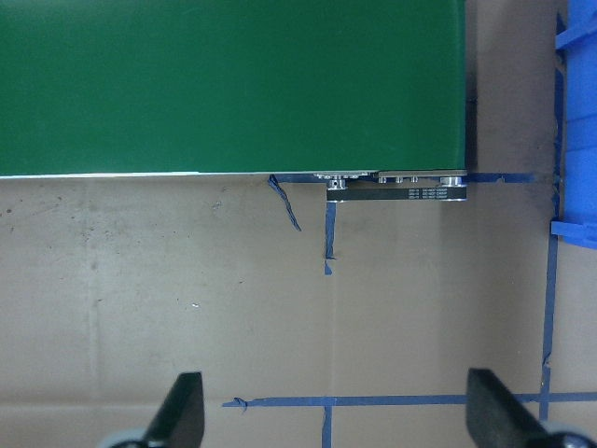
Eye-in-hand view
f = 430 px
Input: The spot at pixel (499, 414) — depth? Report lengths in cm.
Output: 12.1cm
Input: The spot at pixel (353, 233) — depth? Report lengths in cm.
Output: 45.4cm
Input: The spot at pixel (65, 144) — depth? Report lengths in cm.
Output: 37.1cm
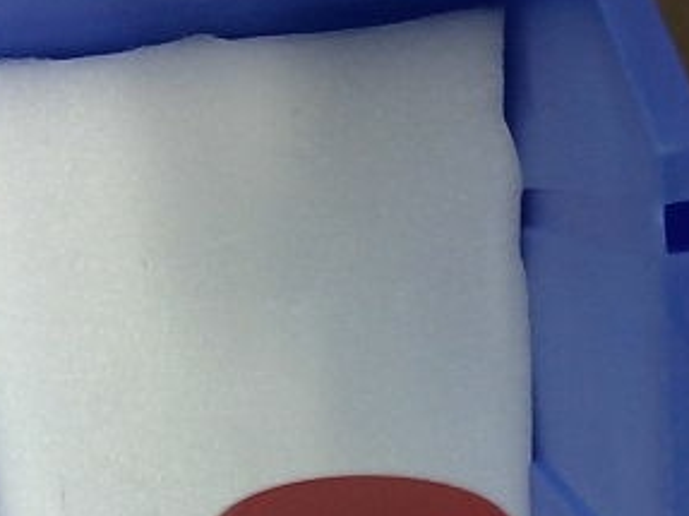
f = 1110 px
Input: The spot at pixel (104, 272) — depth? Report lengths in cm.
Output: 32.8cm
Input: The spot at pixel (73, 291) — depth? Report lengths in cm.
Output: 32.8cm
Input: The spot at pixel (277, 54) — depth? Report lengths in cm.
Output: 32.4cm
